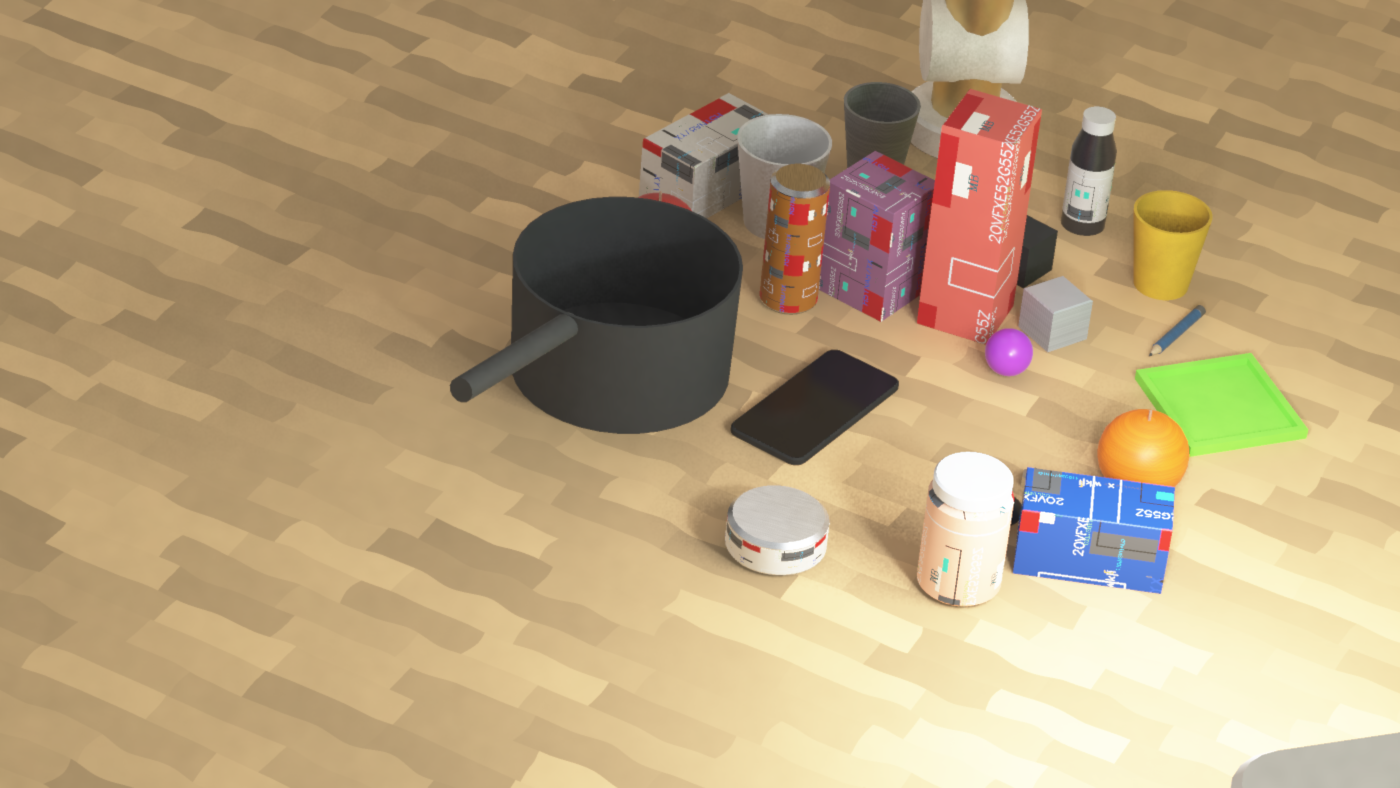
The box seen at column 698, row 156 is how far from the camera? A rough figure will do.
roughly 3.6 m
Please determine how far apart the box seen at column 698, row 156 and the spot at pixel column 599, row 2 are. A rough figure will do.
roughly 0.4 m
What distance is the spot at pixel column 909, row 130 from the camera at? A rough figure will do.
roughly 3.6 m
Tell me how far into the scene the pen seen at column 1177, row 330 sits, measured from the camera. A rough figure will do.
roughly 3.5 m
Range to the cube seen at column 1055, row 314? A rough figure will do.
roughly 3.5 m
